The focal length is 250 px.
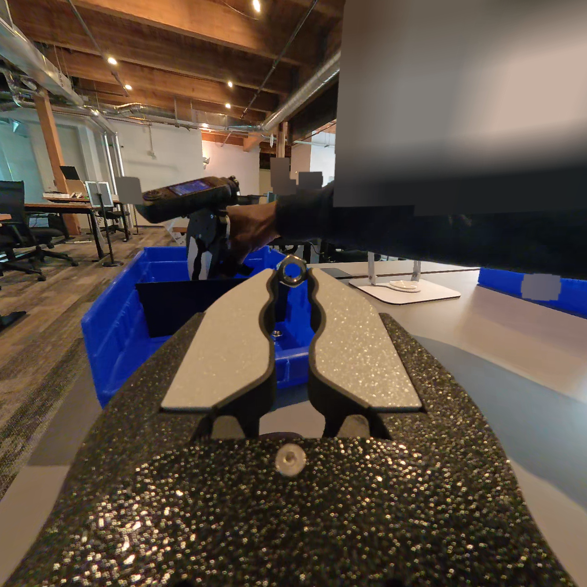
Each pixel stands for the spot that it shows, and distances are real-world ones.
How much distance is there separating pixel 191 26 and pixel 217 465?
5.07 m

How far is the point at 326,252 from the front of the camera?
2428mm

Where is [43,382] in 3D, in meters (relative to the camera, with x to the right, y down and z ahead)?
(-1.304, 0.462, 1.285)

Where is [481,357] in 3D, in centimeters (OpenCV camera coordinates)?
(25.1, 8.6, 33.0)

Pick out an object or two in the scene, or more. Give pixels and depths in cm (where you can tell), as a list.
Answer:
- grey table (476,349): 35.0 cm
- blue bin (108,320): 19.8 cm
- black divider (178,304): 31.5 cm
- loose nut (277,333)
- silver hex nut (291,275)

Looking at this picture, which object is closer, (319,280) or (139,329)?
(319,280)

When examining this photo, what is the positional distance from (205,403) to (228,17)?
17.014 feet

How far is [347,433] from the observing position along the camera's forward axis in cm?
5.6

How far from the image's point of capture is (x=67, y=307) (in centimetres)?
213.9

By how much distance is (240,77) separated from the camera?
4577 millimetres

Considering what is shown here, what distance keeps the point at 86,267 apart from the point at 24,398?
2.66 meters

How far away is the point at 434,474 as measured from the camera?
1.85 inches

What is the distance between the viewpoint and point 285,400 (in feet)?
0.79

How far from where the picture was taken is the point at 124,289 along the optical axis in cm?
24.9

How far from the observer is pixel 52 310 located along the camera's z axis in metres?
2.07

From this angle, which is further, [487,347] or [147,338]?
[487,347]

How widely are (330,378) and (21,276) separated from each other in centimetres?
414.2
